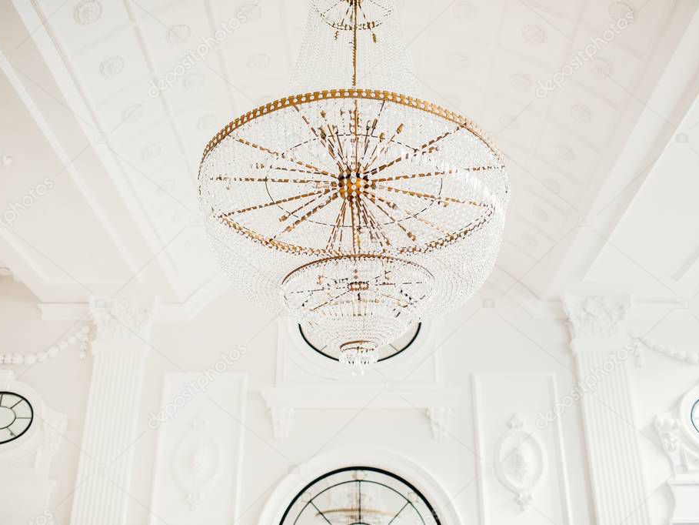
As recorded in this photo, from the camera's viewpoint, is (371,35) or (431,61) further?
(431,61)

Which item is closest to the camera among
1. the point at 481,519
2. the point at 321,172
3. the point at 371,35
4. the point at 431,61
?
the point at 321,172

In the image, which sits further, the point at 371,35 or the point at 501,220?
the point at 371,35

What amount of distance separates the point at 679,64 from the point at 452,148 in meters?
1.98

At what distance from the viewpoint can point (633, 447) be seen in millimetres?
6637

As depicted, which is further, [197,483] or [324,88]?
[197,483]

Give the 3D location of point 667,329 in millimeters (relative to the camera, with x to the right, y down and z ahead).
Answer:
(3575, 747, 7211)

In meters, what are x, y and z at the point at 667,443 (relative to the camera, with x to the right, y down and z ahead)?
(3.26, 1.86, 6.60)

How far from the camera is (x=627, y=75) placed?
4.45m

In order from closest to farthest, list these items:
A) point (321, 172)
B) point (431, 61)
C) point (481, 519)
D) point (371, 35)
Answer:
point (321, 172) → point (371, 35) → point (431, 61) → point (481, 519)

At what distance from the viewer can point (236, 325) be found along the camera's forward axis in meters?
7.50

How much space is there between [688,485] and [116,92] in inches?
253

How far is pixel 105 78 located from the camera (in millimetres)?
4651

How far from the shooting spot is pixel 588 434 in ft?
22.2

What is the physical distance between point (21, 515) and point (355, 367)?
180 inches

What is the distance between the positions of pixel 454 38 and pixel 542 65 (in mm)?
734

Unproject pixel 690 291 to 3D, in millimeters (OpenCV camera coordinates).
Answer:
(3797, 321, 7156)

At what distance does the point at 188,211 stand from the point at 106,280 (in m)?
1.29

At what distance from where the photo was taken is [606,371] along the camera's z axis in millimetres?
7012

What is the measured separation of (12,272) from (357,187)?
5.42 m

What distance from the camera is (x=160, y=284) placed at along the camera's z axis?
703cm

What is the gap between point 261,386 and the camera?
713 cm

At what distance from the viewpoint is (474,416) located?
696 centimetres
